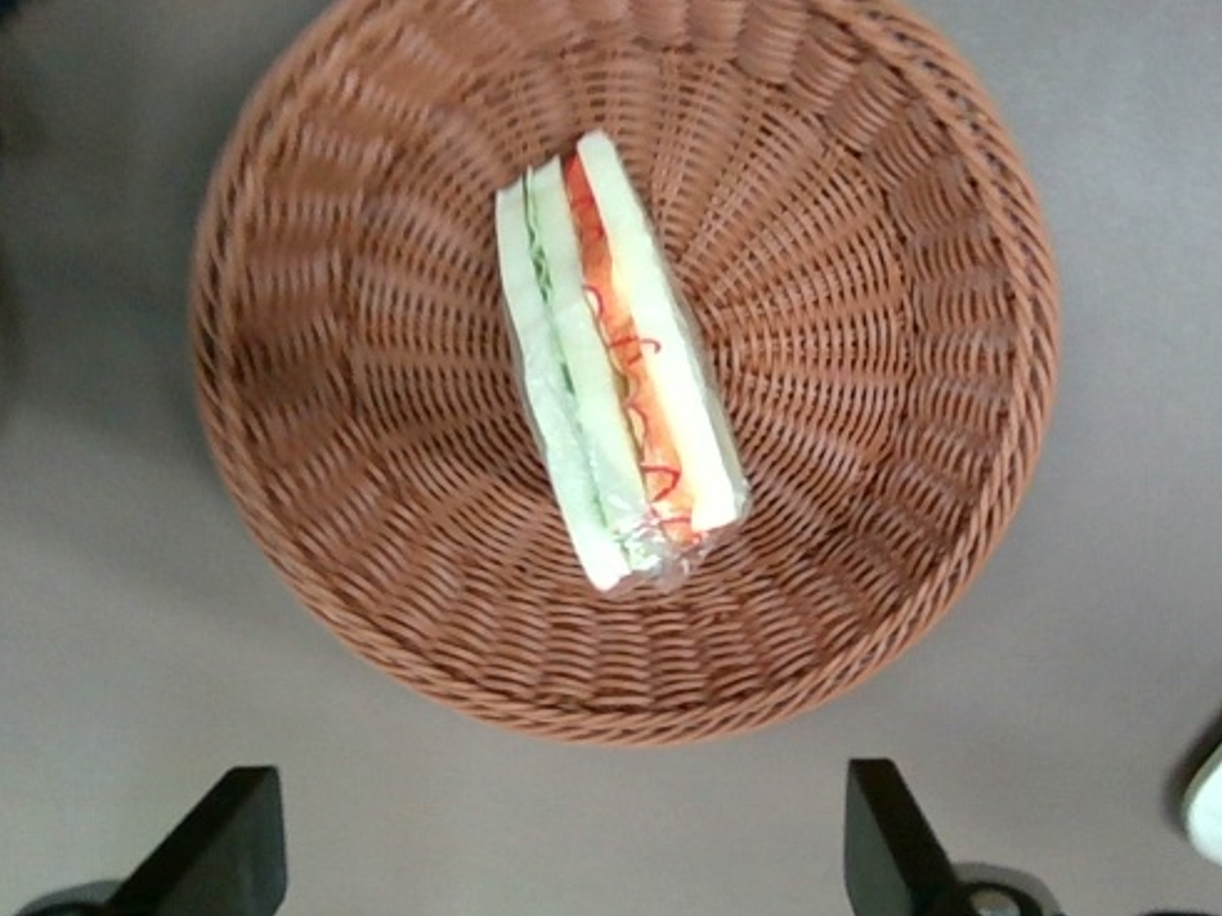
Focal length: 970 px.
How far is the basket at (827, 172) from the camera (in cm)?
32.5
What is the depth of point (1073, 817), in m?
0.465
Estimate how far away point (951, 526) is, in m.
0.354
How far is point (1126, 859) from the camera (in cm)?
47.5
